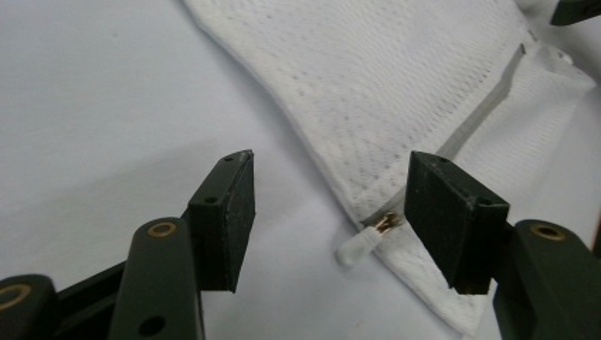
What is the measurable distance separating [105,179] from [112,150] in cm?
1.0

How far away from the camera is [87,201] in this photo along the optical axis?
100 millimetres

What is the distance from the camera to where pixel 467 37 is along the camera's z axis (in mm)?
234

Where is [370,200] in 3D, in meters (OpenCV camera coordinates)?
(0.033, 0.014, 0.146)

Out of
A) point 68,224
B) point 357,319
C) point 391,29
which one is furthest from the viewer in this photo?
point 391,29

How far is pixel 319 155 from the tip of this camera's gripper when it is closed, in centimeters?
3.0

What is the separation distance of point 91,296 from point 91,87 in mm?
80

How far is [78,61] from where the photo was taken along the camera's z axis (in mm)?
110

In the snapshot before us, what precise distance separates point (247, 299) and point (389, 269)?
67 millimetres

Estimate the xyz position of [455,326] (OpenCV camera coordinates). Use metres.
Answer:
(0.076, 0.077, 0.150)

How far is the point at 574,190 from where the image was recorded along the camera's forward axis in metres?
0.24

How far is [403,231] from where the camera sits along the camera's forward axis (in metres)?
0.15

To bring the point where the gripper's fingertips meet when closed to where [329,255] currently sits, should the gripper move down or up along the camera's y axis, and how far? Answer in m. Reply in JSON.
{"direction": "down", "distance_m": 0.034}

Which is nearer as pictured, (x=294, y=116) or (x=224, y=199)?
(x=224, y=199)

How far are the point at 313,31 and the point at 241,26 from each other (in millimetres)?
41

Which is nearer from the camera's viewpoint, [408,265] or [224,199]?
[224,199]

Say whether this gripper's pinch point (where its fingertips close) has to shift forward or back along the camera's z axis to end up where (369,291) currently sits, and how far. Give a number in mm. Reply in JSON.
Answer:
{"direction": "forward", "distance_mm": 23}

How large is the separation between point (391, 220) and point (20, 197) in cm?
14.0

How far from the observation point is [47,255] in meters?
0.09

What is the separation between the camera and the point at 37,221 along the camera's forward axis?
9.3 cm

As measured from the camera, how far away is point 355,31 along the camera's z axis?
0.18 m

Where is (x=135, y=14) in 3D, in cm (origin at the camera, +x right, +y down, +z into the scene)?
(-6.7, -6.3, 12.4)

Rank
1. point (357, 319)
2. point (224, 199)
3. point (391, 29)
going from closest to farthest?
point (224, 199)
point (357, 319)
point (391, 29)

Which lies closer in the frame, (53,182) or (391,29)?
(53,182)

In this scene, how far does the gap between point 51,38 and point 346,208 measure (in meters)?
0.13

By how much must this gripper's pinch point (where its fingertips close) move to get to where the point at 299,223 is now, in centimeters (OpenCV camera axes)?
(-1.0, 2.0, 1.8)

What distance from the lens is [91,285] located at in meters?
0.06
